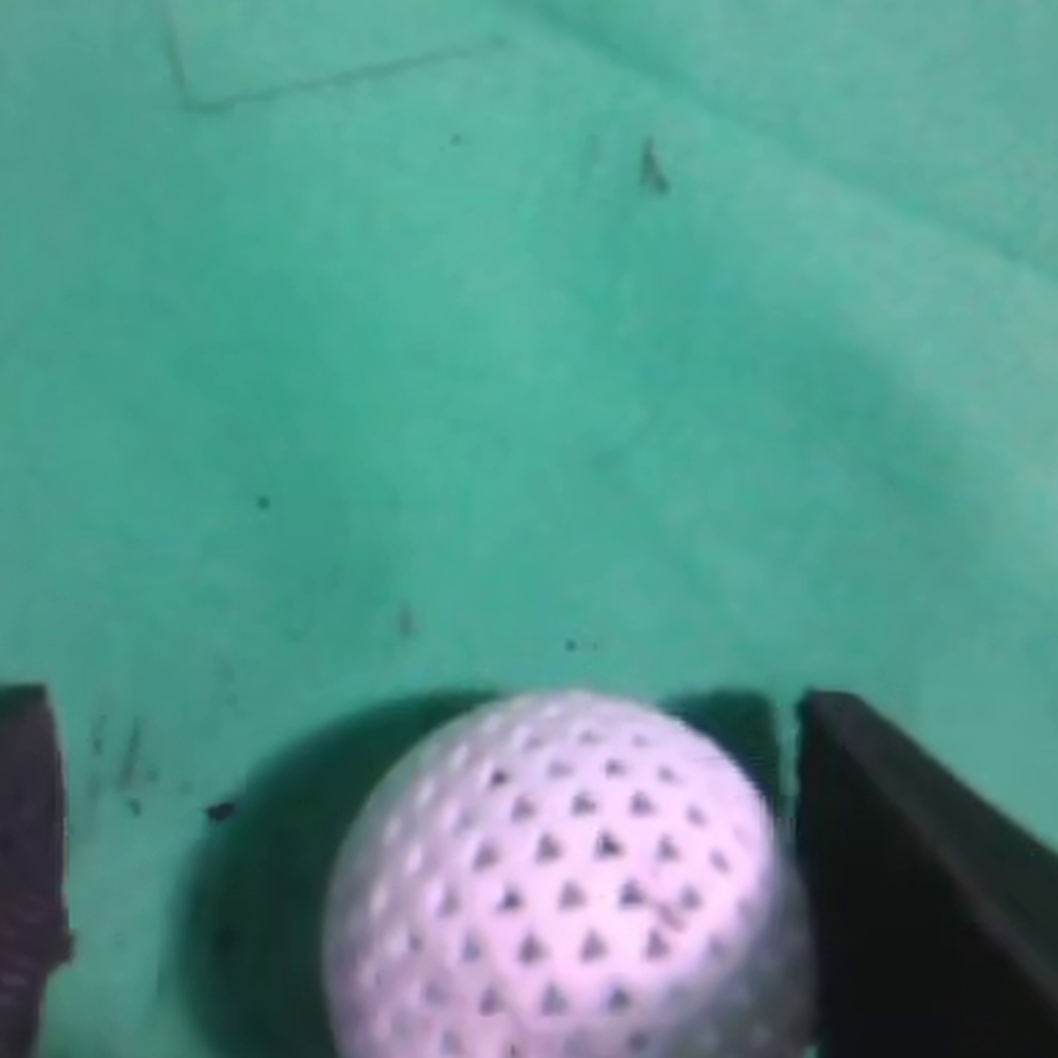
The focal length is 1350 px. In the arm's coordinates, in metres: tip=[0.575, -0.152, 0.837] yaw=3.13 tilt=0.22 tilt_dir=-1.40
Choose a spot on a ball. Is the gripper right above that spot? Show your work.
Ball: pixel (567, 907)
Spot straight below the gripper: (417, 642)
Offset right in the picture ≈ 0.011 m
Offset up in the picture ≈ -0.007 m
Picture right, in the arm's axes = (cos(yaw), sin(yaw)) = (cos(3.13), sin(3.13)) = (-1.000, 0.012)
Picture up, in the arm's axes = (-sin(yaw), cos(yaw)) = (-0.012, -1.000)
Move = offset right × picture right + offset up × picture up = 0.011 × (-1.000, 0.012) + (-0.007) × (-0.012, -1.000) = (-0.011, 0.007) m
New position = tip + move = (0.575, -0.152) + (-0.011, 0.007) = (0.564, -0.145) m
Distance to move = √((-0.011)² + 0.007²) = 0.013 m
Lined up (within 0.02 m)? 0.013 < 0.02, so yes
